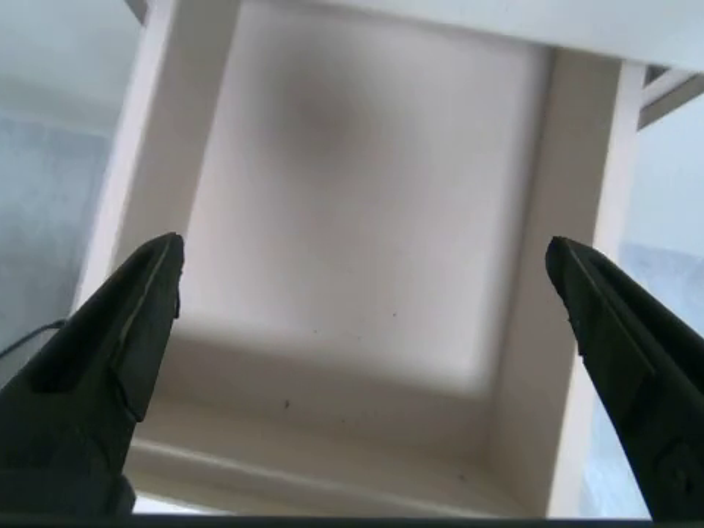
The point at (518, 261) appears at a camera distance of 17.4 in.
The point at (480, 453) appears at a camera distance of 16.7 in.
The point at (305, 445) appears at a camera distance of 15.0 in.
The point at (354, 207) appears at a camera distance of 17.6 in.
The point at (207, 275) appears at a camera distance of 17.3 in.
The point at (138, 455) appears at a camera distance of 11.8 in.
